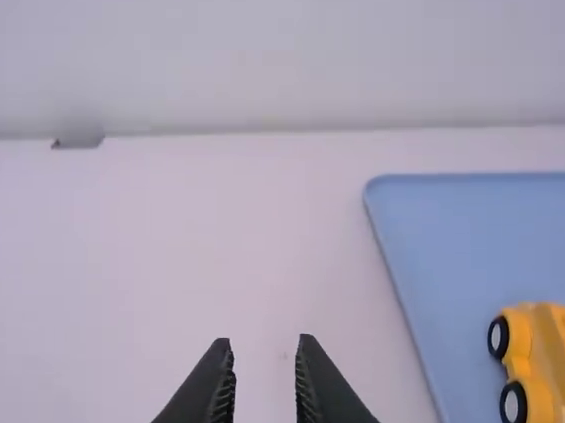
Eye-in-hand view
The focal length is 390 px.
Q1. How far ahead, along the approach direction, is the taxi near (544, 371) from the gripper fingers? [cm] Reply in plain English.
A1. I'd say 8.8 cm.

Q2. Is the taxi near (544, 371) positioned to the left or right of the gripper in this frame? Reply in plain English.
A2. Going by the photo, right.

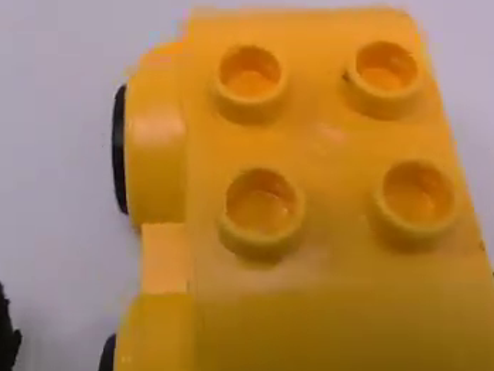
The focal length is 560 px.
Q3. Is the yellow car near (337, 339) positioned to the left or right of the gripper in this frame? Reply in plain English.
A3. Going by the photo, right.

